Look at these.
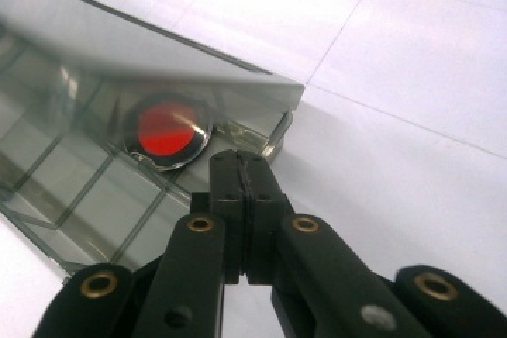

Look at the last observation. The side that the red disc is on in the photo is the left.
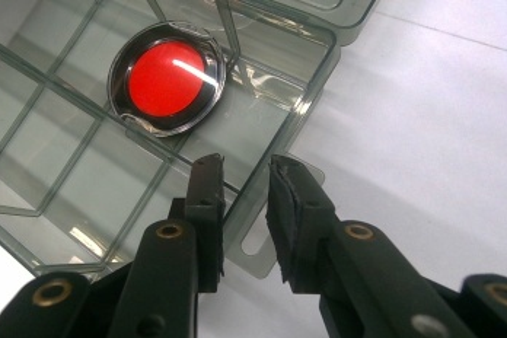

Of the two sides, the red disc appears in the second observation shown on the left.
